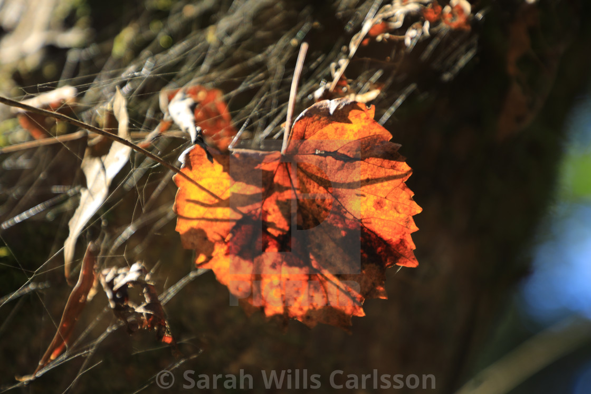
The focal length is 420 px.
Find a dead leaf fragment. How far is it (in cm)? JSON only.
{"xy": [304, 215], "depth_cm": 12.9}
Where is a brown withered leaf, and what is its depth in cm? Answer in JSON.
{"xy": [97, 180], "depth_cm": 13.7}
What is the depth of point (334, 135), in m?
0.12
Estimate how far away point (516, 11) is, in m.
0.20
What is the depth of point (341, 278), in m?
0.12
